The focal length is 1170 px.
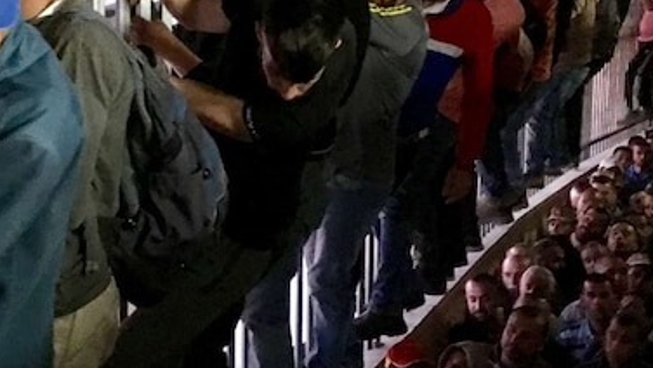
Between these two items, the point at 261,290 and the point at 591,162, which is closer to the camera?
the point at 261,290

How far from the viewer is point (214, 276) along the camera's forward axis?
2.65 metres

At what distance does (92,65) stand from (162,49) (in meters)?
0.96

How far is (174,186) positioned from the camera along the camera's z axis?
2.22m

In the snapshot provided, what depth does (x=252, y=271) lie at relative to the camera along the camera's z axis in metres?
2.75

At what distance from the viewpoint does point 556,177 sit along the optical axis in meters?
7.54

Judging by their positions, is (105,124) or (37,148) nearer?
(37,148)

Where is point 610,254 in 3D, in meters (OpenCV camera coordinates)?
(1.20, 0.30, 5.20)

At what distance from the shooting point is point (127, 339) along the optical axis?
2.52 meters

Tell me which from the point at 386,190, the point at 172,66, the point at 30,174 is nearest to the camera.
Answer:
the point at 30,174

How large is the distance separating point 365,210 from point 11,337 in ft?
6.78

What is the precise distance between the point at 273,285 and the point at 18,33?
1718mm

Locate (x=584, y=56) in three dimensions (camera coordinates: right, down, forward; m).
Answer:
(1.26, -0.63, 5.93)

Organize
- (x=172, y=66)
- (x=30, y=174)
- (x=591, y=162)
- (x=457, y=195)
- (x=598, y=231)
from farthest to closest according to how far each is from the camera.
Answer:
(x=591, y=162)
(x=598, y=231)
(x=457, y=195)
(x=172, y=66)
(x=30, y=174)

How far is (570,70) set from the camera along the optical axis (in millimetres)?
6022

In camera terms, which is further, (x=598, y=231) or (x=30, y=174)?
(x=598, y=231)

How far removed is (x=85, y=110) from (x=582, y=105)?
5.94 metres

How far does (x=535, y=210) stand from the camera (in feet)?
21.5

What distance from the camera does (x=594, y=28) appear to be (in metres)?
6.04

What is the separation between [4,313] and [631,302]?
10.3 feet

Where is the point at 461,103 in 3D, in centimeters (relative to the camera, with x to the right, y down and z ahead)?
(47, -29, 419)

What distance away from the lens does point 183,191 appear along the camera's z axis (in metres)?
2.23

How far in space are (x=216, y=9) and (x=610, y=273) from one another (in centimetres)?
254
